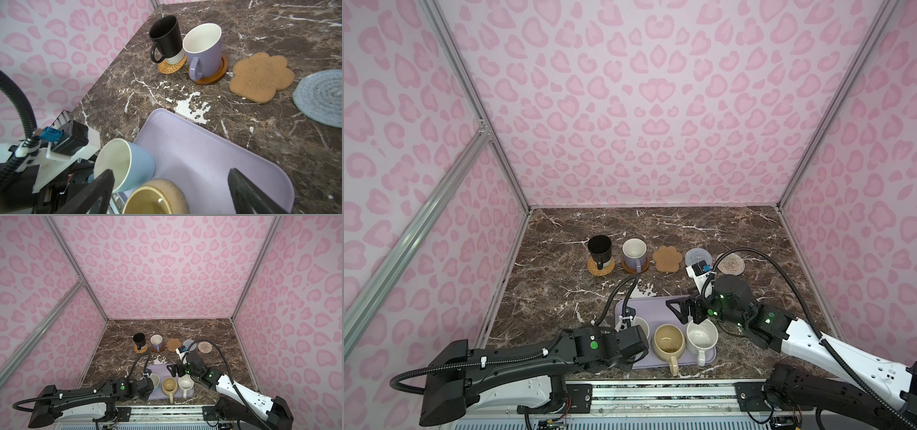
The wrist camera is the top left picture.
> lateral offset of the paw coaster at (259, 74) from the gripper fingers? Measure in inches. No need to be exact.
About 8 in right.
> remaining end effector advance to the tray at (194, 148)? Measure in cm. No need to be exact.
Approx. 14 cm.
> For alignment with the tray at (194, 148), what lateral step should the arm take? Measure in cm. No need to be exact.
About 6 cm right, I think.
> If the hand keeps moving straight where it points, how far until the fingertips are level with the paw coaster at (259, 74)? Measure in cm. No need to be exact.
Roughly 21 cm.
